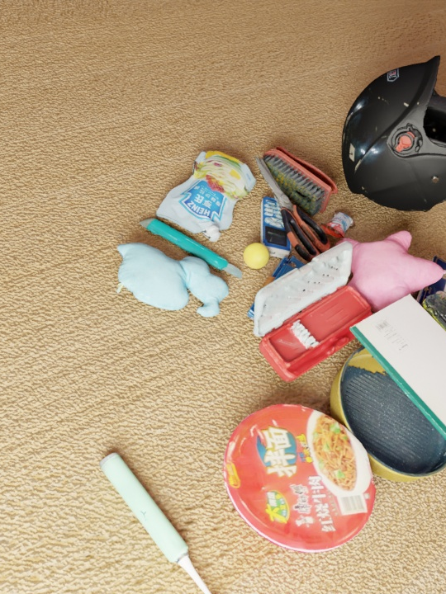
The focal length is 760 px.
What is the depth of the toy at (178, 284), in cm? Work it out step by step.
Opposite edges: (119, 267), (227, 295)
Actual span across the view ≈ 16.0 cm
Span in the image = √((227 − 119)² + (295 − 267)²) = 112 px
Depth = focal length × actual span / span in the image = 760 × 16.0 / 112 = 108.6 cm
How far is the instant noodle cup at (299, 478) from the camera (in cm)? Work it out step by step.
Opposite edges: (223, 478), (372, 478)
Actual span across the view ≈ 18.2 cm
Span in the image = 372 − 223 = 149 px
Depth = focal length × actual span / span in the image = 760 × 18.2 / 149 = 92.8 cm
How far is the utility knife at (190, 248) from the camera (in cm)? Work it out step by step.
Opposite edges: (143, 219), (242, 274)
Actual span across the view ≈ 17.4 cm
Span in the image = √((242 − 143)² + (274 − 219)²) = 113 px
Depth = focal length × actual span / span in the image = 760 × 17.4 / 113 = 117.0 cm
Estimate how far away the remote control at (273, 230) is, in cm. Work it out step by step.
Opposite edges: (263, 197), (279, 258)
Actual span across the view ≈ 10.4 cm
Span in the image = √((279 − 263)² + (258 − 197)²) = 63 px
Depth = focal length × actual span / span in the image = 760 × 10.4 / 63 = 125.5 cm
